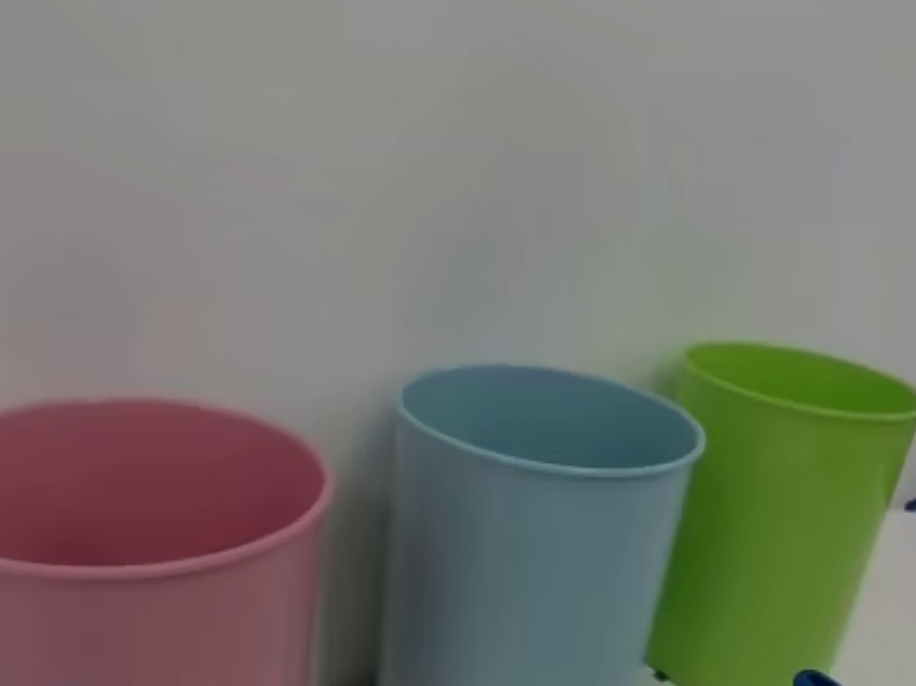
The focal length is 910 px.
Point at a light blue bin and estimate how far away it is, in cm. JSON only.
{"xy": [525, 631], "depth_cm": 45.3}
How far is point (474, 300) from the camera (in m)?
0.548
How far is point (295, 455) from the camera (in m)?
0.413
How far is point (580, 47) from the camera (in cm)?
52.3
